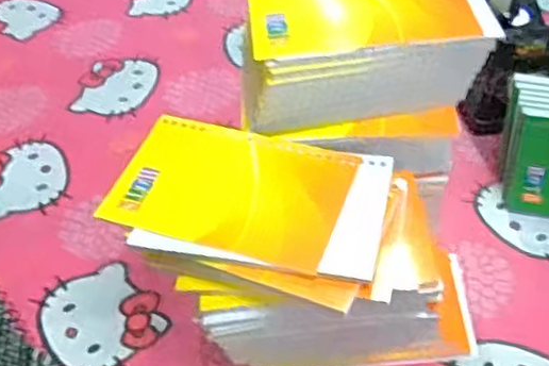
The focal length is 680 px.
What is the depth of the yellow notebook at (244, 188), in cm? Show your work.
Opposite edges: (118, 177), (383, 230)
Actual span: about 15.1 cm
Span in pixels = sqrt((383 - 118)^2 + (230 - 177)^2) = 270 px
Depth = focal length * actual span / span in pixels = 680 * 15.1 / 270 = 38.0 cm
